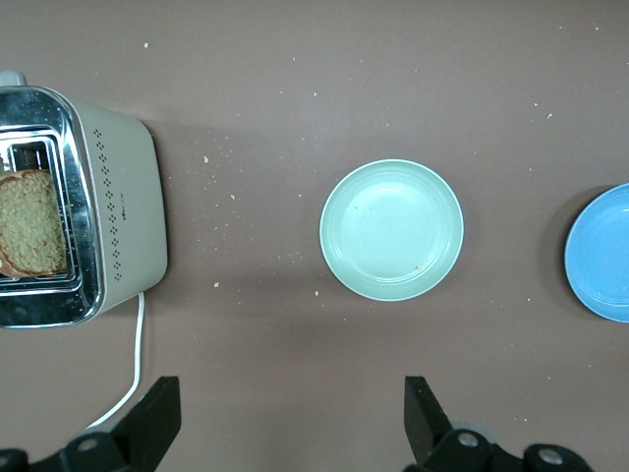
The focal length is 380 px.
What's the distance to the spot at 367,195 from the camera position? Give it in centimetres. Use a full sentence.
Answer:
From where the picture was taken, the spot at 367,195 is about 53.7 cm away.
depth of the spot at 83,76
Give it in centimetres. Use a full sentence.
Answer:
Looking through the camera, the spot at 83,76 is about 53.8 cm away.
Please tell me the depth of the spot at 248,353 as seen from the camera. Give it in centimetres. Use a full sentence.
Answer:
The camera is separated from the spot at 248,353 by 58.5 cm.
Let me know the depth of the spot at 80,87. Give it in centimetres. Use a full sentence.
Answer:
From where the picture was taken, the spot at 80,87 is about 54.0 cm away.
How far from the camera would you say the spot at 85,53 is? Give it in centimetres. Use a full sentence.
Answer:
Looking through the camera, the spot at 85,53 is about 53.3 cm away.
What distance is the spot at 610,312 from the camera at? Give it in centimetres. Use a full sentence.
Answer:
The photo places the spot at 610,312 at a depth of 53.5 cm.
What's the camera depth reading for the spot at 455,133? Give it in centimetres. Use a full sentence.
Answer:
Relative to the camera, the spot at 455,133 sits at a depth of 52.6 cm.
